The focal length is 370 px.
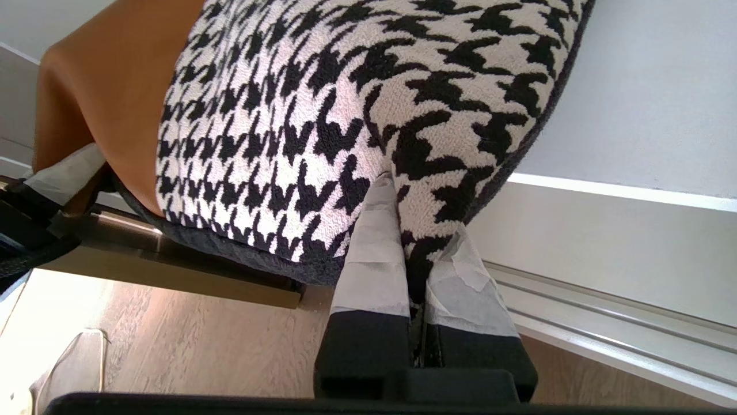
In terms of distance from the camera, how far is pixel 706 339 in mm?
532

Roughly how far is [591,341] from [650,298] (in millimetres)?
112

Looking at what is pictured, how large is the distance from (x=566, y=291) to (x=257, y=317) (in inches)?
31.76

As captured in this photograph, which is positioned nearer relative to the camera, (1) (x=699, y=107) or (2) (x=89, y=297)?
(1) (x=699, y=107)

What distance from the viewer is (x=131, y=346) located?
1346mm

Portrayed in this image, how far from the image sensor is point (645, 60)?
0.24m

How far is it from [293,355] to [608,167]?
2.980ft

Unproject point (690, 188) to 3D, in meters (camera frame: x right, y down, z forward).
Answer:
(0.181, -0.011, 0.208)

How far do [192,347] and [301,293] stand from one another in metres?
0.46

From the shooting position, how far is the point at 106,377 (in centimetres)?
136.9

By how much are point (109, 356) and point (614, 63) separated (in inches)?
69.14

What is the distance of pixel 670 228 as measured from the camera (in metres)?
0.58

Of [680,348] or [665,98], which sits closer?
[665,98]

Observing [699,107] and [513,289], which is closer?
[699,107]

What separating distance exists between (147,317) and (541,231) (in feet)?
4.43

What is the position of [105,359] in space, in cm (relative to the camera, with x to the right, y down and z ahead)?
(-100.4, 57.4, 141.1)

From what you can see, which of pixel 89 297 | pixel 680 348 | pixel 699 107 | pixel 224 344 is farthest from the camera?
pixel 89 297

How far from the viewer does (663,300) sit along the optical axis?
567 mm

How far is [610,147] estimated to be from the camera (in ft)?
0.77

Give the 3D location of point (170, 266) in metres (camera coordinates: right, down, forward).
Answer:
(-0.374, 0.110, 0.701)

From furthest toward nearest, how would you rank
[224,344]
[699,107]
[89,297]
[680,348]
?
[89,297]
[224,344]
[680,348]
[699,107]

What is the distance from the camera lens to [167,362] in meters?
1.22

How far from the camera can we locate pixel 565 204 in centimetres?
66.1
